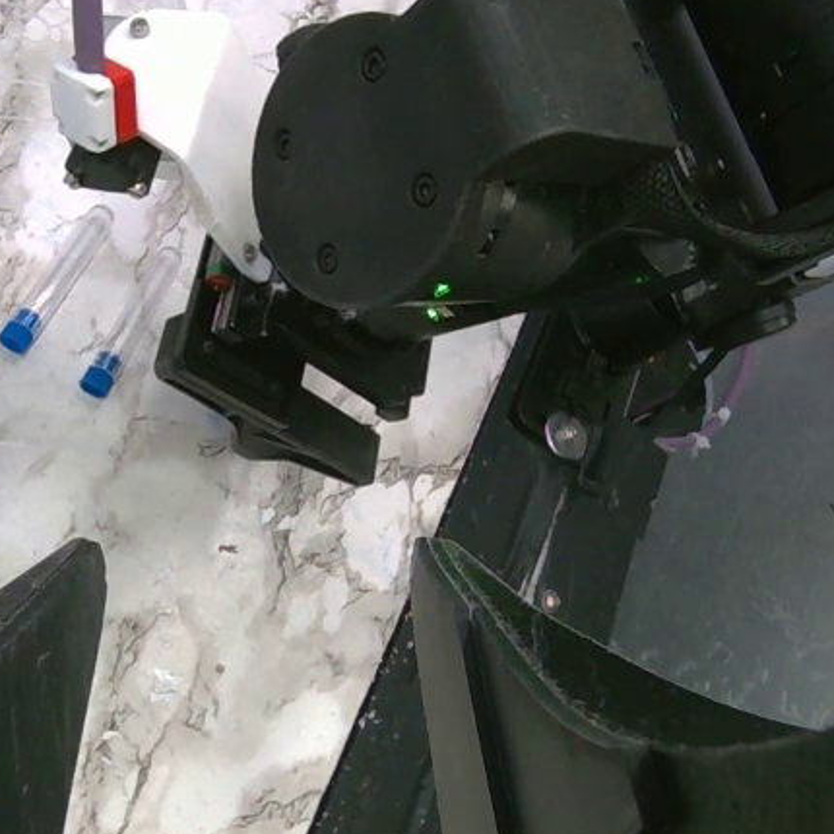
In the gripper's forward direction, the gap from the tips to the blue cap near <24, 326> measures 19 centimetres.
The TCP must translate sideways to align with the blue cap near <24, 326>, by 11 centimetres left.
